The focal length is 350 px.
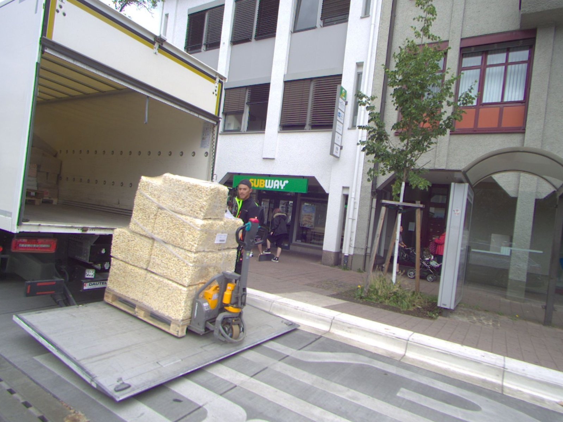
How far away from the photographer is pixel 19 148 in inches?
142

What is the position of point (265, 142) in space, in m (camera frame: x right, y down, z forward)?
(-0.55, -2.34, 12.42)

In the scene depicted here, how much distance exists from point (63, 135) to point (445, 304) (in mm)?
8876

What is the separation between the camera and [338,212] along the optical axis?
10622 millimetres

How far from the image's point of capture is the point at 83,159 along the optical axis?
7.80 m

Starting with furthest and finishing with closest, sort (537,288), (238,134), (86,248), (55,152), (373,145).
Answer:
(238,134) > (537,288) > (55,152) > (373,145) > (86,248)

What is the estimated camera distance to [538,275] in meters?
9.54

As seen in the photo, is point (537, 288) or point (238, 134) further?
point (238, 134)

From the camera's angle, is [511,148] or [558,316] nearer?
[511,148]

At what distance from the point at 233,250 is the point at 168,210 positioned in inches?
36.4

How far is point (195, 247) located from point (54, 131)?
725cm

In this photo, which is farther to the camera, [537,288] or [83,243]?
[537,288]

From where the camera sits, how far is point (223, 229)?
384cm

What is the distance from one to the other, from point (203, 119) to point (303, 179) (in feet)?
21.1

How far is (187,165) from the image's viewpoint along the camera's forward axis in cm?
598

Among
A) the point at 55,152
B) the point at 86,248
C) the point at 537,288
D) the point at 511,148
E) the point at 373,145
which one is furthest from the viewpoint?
the point at 537,288

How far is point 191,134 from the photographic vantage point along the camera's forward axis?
5966 millimetres

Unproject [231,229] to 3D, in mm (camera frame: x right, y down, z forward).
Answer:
(-564, 200, 3948)

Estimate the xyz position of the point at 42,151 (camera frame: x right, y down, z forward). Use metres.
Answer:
(-5.51, -1.33, 8.28)

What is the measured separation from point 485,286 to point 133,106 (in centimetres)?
998

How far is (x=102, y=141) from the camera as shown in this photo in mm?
7452

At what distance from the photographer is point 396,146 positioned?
6388mm

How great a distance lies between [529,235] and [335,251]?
197 inches
